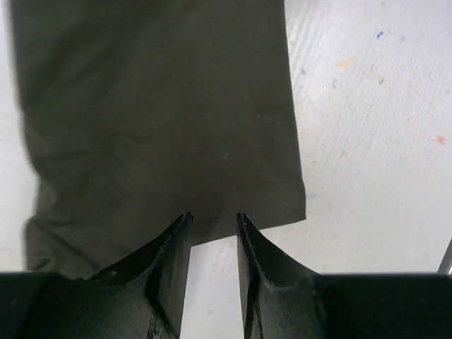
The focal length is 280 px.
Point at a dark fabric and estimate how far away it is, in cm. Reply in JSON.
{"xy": [156, 102], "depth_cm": 16.6}
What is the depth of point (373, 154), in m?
0.206
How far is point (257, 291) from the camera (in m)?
0.062
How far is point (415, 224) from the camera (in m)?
0.224
